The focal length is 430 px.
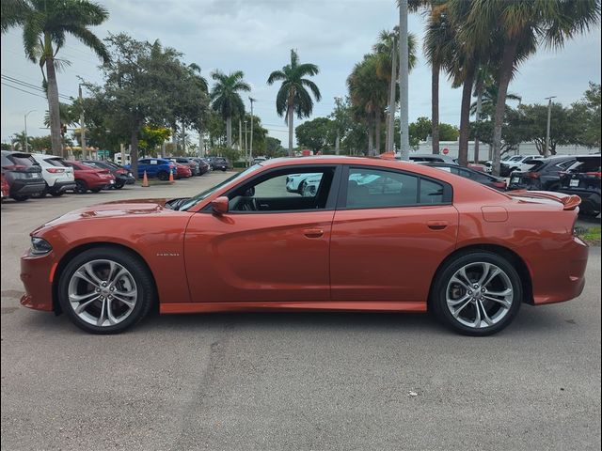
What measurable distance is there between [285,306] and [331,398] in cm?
104

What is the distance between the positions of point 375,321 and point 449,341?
66 cm

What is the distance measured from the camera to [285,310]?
3.61m

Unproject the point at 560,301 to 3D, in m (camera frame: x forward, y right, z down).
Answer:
(3.62, 2.18, 0.64)

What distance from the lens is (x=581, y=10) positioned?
11.7 m

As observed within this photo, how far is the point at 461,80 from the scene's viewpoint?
56.2 feet

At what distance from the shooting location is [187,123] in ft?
91.8

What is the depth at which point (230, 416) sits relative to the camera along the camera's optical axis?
2.49m

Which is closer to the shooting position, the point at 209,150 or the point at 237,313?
the point at 237,313

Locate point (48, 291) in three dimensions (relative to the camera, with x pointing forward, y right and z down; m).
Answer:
(3.48, -2.04, 0.53)

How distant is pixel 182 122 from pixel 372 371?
2711 centimetres

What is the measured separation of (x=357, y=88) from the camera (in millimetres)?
33594

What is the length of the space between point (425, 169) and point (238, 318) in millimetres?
2134

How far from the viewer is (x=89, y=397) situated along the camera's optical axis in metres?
2.63

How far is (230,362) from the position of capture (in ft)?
10.2

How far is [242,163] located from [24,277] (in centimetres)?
5754

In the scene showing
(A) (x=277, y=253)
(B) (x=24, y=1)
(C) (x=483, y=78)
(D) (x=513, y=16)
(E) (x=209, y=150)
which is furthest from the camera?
(E) (x=209, y=150)

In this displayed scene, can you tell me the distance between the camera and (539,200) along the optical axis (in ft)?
12.8

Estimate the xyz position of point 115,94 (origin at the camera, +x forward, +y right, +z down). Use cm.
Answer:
(2419, -1042, -736)

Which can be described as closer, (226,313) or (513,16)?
(226,313)

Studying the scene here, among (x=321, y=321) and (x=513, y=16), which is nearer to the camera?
(x=321, y=321)

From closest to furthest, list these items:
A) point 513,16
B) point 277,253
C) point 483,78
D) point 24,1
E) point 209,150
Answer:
point 277,253 → point 24,1 → point 513,16 → point 483,78 → point 209,150

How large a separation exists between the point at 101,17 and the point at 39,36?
13973 mm
